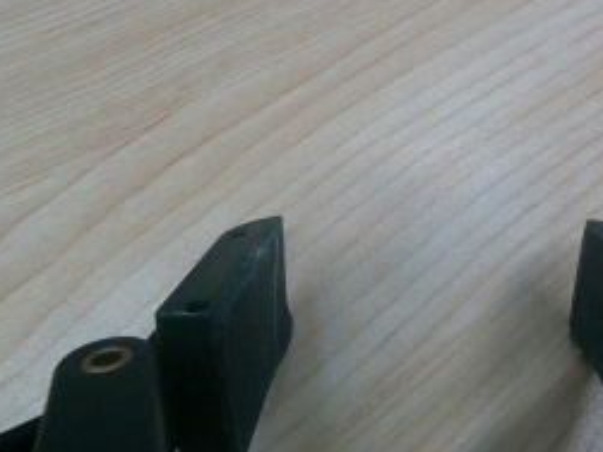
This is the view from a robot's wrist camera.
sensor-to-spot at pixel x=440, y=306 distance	4.2 inches
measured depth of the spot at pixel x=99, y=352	2.8 inches
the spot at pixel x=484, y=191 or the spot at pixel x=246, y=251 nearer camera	the spot at pixel x=246, y=251
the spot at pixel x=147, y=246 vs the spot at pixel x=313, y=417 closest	the spot at pixel x=313, y=417
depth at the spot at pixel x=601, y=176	4.5 inches
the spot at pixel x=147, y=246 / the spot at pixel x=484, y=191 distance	3.1 inches
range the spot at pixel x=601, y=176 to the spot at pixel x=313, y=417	3.4 inches
